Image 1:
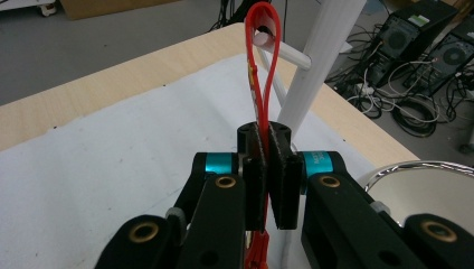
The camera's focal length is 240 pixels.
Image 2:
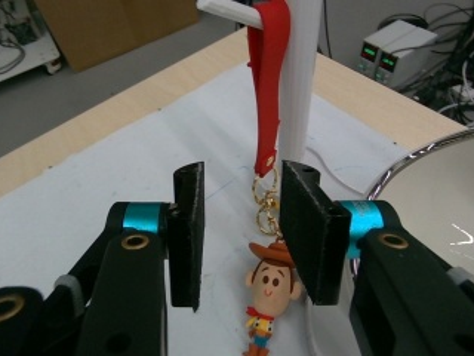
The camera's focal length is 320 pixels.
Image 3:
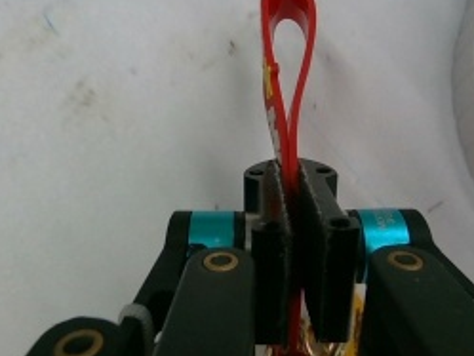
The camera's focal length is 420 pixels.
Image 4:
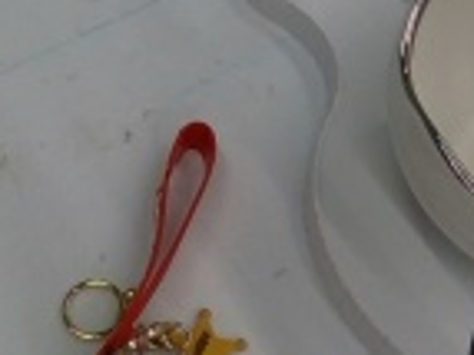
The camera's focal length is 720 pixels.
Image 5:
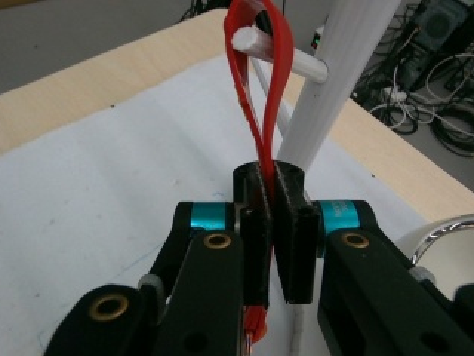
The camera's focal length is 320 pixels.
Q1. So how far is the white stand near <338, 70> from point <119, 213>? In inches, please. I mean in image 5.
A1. 7.0 inches

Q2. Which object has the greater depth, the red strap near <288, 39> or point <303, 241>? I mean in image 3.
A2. the red strap near <288, 39>

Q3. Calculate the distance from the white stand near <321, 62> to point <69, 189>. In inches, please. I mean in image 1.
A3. 9.4 inches

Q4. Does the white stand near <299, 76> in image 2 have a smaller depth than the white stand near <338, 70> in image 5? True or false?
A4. false

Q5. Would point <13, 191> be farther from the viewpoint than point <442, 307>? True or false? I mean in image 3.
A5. true

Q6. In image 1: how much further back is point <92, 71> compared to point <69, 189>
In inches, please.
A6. 37.0 inches

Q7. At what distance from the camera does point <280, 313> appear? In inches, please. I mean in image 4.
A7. 10.5 inches

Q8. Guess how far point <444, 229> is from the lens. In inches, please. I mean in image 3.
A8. 4.7 inches

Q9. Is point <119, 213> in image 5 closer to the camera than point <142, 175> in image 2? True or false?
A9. true

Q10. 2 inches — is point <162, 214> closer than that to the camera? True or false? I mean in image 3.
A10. false

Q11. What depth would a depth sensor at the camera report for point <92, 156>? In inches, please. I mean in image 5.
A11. 9.9 inches

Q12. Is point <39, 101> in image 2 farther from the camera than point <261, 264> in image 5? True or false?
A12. true

